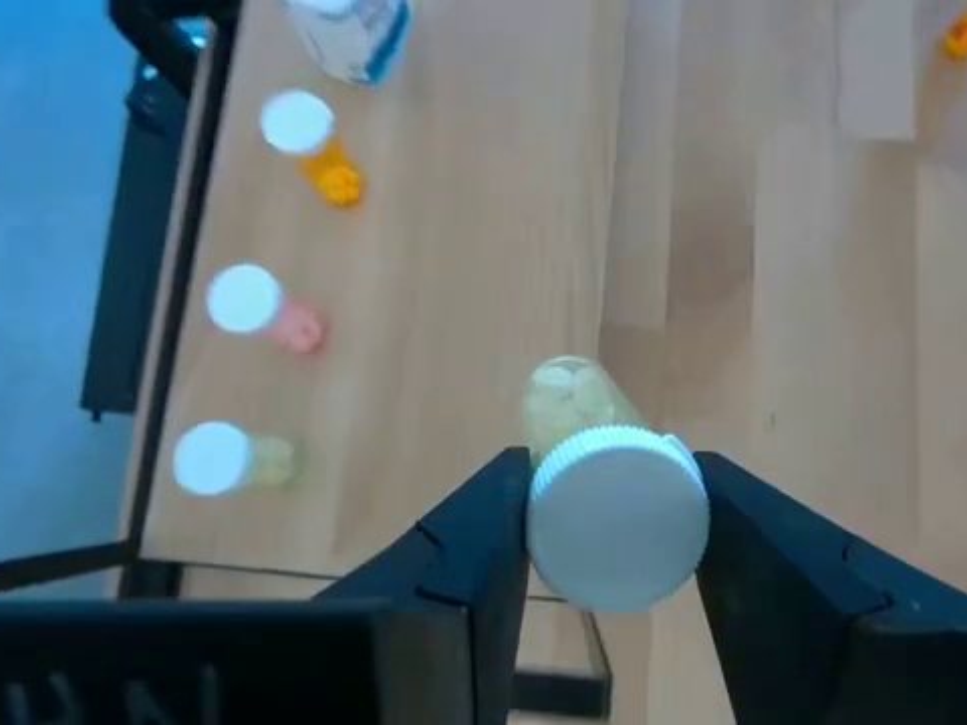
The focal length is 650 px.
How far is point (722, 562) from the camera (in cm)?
8.8
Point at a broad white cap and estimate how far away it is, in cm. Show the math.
Location: (214, 446)
Edge pixels: (174, 458), (250, 458)
Apparent span = 250 - 174 = 76 px
Actual span ≈ 2.7 cm
Depth = focal length · actual span / apparent span = 650 · 2.7 / 76 = 23.1 cm
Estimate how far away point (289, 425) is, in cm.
29.9
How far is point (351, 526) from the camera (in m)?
0.293
